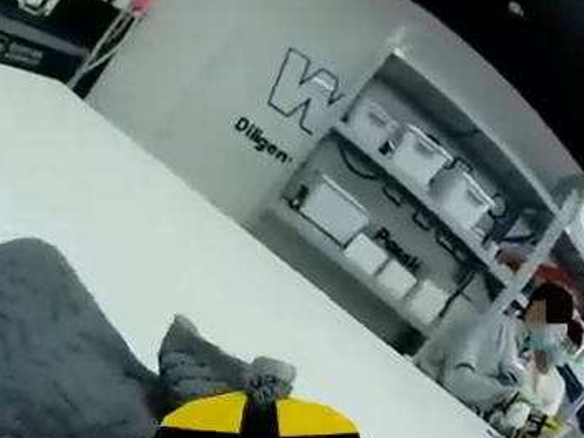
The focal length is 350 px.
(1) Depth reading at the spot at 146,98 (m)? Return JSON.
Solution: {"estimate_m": 2.39}
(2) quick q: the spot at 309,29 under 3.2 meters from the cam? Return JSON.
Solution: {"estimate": true}
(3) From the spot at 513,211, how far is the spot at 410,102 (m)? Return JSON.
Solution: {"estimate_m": 1.18}
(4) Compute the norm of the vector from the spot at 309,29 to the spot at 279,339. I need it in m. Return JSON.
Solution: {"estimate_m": 2.47}
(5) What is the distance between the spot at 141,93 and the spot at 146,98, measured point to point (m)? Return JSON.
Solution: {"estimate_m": 0.06}
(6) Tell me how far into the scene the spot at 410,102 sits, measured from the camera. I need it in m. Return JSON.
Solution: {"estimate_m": 2.34}
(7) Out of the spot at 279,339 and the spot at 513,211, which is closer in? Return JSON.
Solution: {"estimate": "spot at 279,339"}
